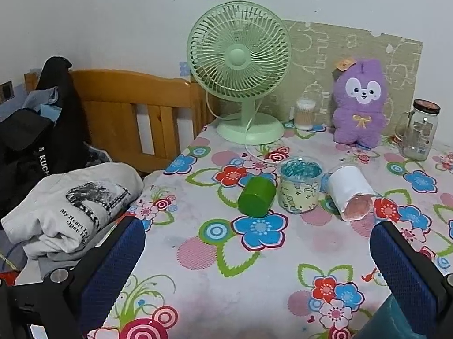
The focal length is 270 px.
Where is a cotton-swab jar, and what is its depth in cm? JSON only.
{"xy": [293, 192], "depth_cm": 41.5}
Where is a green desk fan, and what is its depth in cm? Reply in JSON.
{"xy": [239, 51], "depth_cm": 51.5}
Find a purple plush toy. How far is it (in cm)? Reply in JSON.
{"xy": [359, 89], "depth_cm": 63.3}
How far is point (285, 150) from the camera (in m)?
0.637
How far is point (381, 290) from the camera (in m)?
0.290
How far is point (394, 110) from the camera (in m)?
0.706
